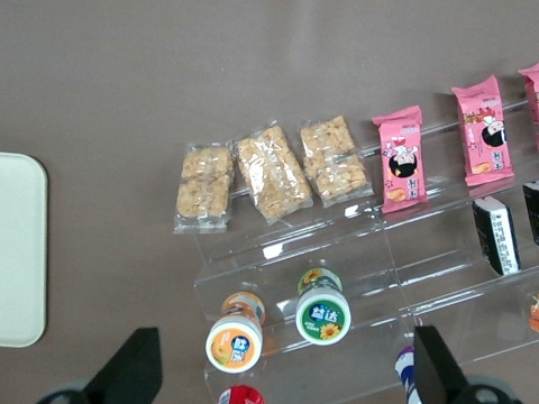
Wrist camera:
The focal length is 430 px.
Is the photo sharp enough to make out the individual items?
Yes, the items are reasonably clear, though the small print is hard to read.
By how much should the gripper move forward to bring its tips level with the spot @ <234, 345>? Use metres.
0.257 metres.
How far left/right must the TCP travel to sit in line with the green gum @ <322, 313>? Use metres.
Right by 0.013 metres.
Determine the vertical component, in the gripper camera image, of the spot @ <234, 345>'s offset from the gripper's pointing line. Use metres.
Down by 0.142 metres.
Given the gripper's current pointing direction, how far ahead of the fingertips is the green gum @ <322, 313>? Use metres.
0.264 metres.
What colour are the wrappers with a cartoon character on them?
The wrappers with the cartoon character are pink.
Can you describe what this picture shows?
A clear tiered display stand holds packaged snacks, pink wrappers, black-and-white packets and small round containers on a grey-brown surface, with dark gripper fingers at the bottom edge.
